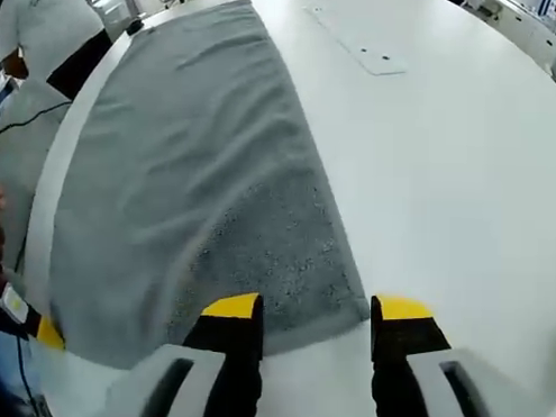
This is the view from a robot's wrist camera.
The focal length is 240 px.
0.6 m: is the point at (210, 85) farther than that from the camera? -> No
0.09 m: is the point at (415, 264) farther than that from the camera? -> Yes
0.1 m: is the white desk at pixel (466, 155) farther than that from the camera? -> Yes
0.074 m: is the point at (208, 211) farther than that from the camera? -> Yes
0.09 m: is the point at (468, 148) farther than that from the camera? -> Yes
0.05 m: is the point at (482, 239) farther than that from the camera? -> Yes
